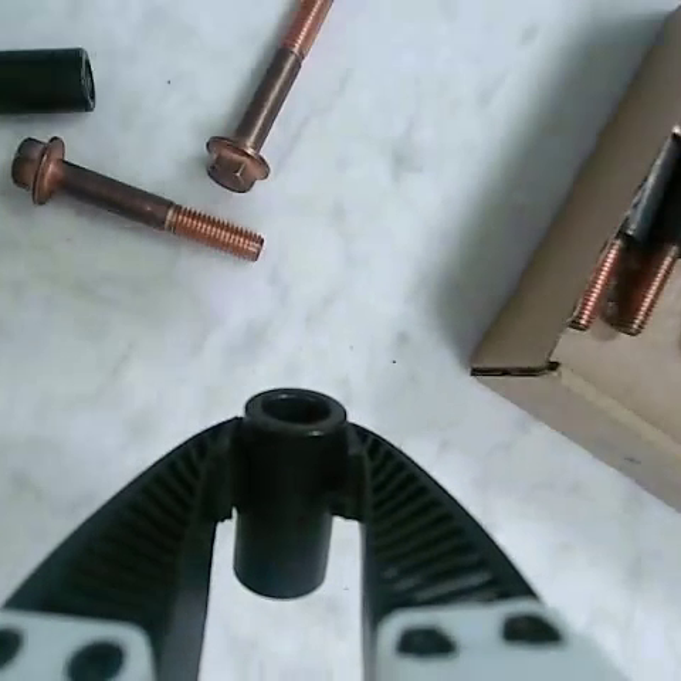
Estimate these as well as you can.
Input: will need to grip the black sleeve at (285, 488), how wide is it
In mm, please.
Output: Roughly 20mm.
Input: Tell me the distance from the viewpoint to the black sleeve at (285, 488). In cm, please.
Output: Around 11.9cm.
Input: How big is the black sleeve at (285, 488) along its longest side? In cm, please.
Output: Best guess, 4.1cm.
